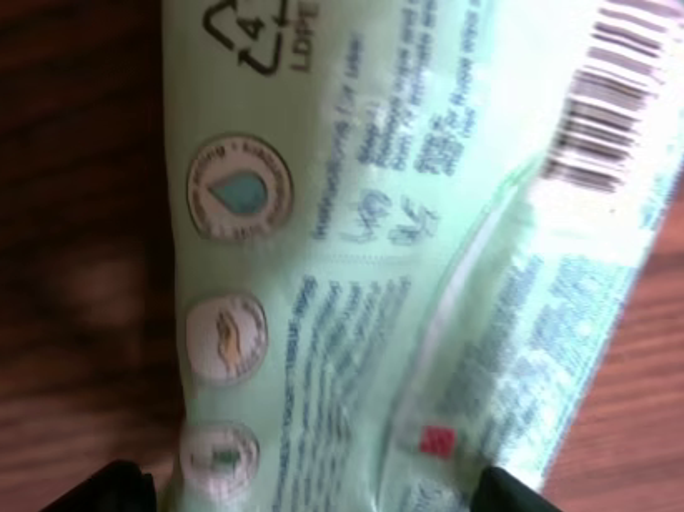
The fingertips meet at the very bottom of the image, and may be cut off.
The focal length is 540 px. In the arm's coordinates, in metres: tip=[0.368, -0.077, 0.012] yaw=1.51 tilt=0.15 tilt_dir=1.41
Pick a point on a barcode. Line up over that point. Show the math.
Barcode: at (616, 85)
Spot straight below the gripper: (300, 491)
Offset right in the picture ~ 0.038 m
Offset up in the picture ~ 0.067 m
Picture right, in the arm's axes = (cos(yaw), sin(yaw)) = (cos(1.51), sin(1.51)) = (0.061, 0.998)
Picture up, in the arm's axes = (-sin(yaw), cos(yaw)) = (-0.998, 0.061)
Move = offset right * picture right + offset up * picture up = 0.038 * (0.061, 0.998) + 0.067 * (-0.998, 0.061) = (-0.065, 0.042) m
New position = tip + move = (0.368, -0.077) + (-0.065, 0.042) = (0.303, -0.035) m
Distance to move = sqrt((-0.065)**2 + 0.042**2) = 0.077 m
Already lined up (within 0.02 m)? 0.077 >= 0.02, so no
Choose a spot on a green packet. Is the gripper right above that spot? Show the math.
Green packet: at (431, 148)
Spot straight below the gripper: (300, 491)
Offset right in the picture ~ 0.013 m
Offset up in the picture ~ 0.060 m
Picture right, in the arm's axes = (cos(yaw), sin(yaw)) = (cos(1.51), sin(1.51)) = (0.061, 0.998)
Picture up, in the arm's axes = (-sin(yaw), cos(yaw)) = (-0.998, 0.061)
Move = offset right * picture right + offset up * picture up = 0.013 * (0.061, 0.998) + 0.060 * (-0.998, 0.061) = (-0.059, 0.017) m
New position = tip + move = (0.368, -0.077) + (-0.059, 0.017) = (0.309, -0.060) m
Distance to move = sqrt((-0.059)**2 + 0.017**2) = 0.061 m
Lined up (within 0.02 m)? 0.061 >= 0.02, so no
